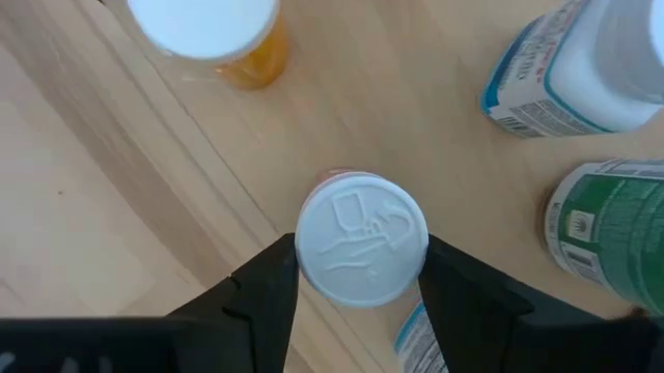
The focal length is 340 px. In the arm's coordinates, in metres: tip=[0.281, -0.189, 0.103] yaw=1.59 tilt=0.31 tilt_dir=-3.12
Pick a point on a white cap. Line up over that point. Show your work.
White cap: pixel (361, 254)
Going straight down, the gripper lands at: (361, 245)
Offset right in the image ≈ -0.001 m
Offset up in the image ≈ 0.001 m
Image right, in the arm's axes = (cos(yaw), sin(yaw)) = (cos(1.59), sin(1.59)) = (-0.019, 1.000)
Image up, in the arm's axes = (-sin(yaw), cos(yaw)) = (-1.000, -0.019)
Move = offset right · image right + offset up · image up = -0.001 · (-0.019, 1.000) + 0.001 · (-1.000, -0.019) = (-0.001, -0.001) m
Target = tip + move = (0.281, -0.189) + (-0.001, -0.001) = (0.280, -0.190) m
Length of the move = √((-0.001)² + (-0.001)²) = 0.001 m
Lined up before moving (within 0.02 m)? 0.001 < 0.02, so yes
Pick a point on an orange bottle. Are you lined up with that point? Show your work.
Orange bottle: pixel (219, 37)
Going straight down, the gripper lands at: (361, 245)
Offset right in the image ≈ -0.043 m
Offset up in the image ≈ 0.065 m
Image right, in the arm's axes = (cos(yaw), sin(yaw)) = (cos(1.59), sin(1.59)) = (-0.019, 1.000)
Image up, in the arm's axes = (-sin(yaw), cos(yaw)) = (-1.000, -0.019)
Move = offset right · image right + offset up · image up = -0.043 · (-0.019, 1.000) + 0.065 · (-1.000, -0.019) = (-0.064, -0.044) m
Target = tip + move = (0.281, -0.189) + (-0.064, -0.044) = (0.217, -0.233) m
Length of the move = √((-0.064)² + (-0.044)²) = 0.078 m
Lined up (within 0.02 m)? 0.078 ≥ 0.02, so no
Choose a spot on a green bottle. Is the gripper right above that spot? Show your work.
Green bottle: pixel (612, 233)
Going straight down, the gripper lands at: (361, 245)
Offset right in the image ≈ 0.099 m
Offset up in the image ≈ 0.001 m
Image right, in the arm's axes = (cos(yaw), sin(yaw)) = (cos(1.59), sin(1.59)) = (-0.019, 1.000)
Image up, in the arm's axes = (-sin(yaw), cos(yaw)) = (-1.000, -0.019)
Move = offset right · image right + offset up · image up = 0.099 · (-0.019, 1.000) + 0.001 · (-1.000, -0.019) = (-0.003, 0.099) m
Target = tip + move = (0.281, -0.189) + (-0.003, 0.099) = (0.278, -0.090) m
Length of the move = √((-0.003)² + 0.099²) = 0.099 m
Lined up (within 0.02 m)? 0.099 ≥ 0.02, so no
